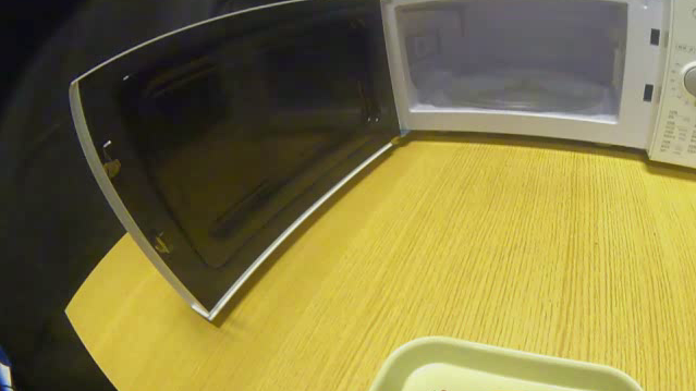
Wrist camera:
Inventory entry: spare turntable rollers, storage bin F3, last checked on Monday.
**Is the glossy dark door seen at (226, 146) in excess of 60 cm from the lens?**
no

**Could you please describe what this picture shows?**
A white microwave with its dark door wide open stands on a wood-grain surface, with part of a pale tray in front of it.

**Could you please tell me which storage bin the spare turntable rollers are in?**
Storage bin F3.

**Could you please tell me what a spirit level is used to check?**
A spirit level is used to check whether a surface is perfectly horizontal or vertical.

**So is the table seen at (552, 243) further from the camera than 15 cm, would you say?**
yes

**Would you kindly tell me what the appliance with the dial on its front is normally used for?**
It is normally used for heating or cooking food.

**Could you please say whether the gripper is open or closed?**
The gripper can't be seen in this photo, so I can't tell.

